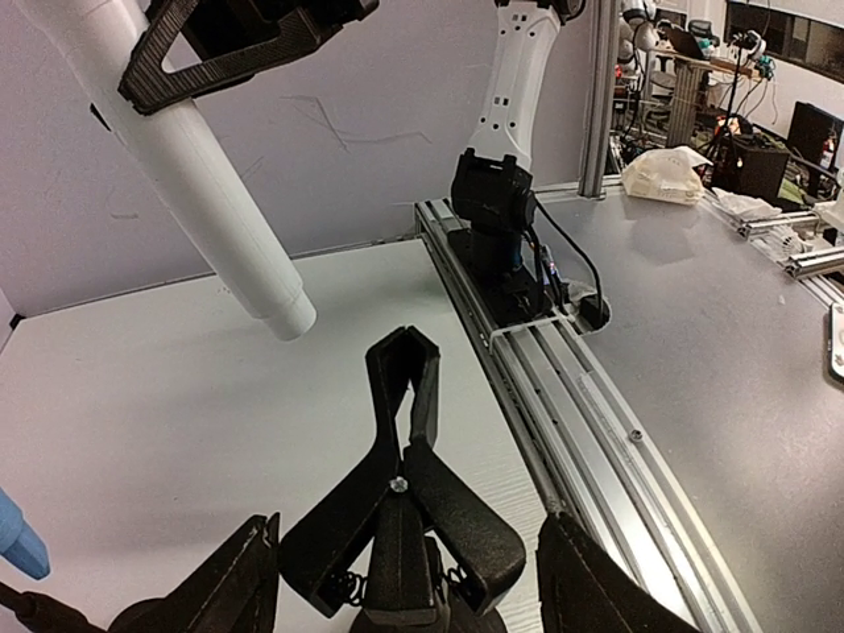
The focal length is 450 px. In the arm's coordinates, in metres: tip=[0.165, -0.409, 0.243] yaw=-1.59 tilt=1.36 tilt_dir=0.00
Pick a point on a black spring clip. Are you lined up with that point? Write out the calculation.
Black spring clip: pixel (402, 488)
Where the gripper would land, going straight down: (408, 541)
Error right in the image ≈ 0.000 m
Error up in the image ≈ 0.008 m
Image right, in the arm's axes = (cos(yaw), sin(yaw)) = (cos(-1.59), sin(-1.59)) = (-0.019, -1.000)
Image up, in the arm's axes = (-sin(yaw), cos(yaw)) = (1.000, -0.019)
Move = error right × image right + error up × image up = 0.000 × (-0.019, -1.000) + 0.008 × (1.000, -0.019) = (0.008, 0.000) m
New position = tip + move = (0.165, -0.409) + (0.008, 0.000) = (0.173, -0.409) m
Length of the move = √(0.008² + 0.000²) = 0.008 m
Lined up (within 0.02 m)? 0.008 < 0.02, so yes
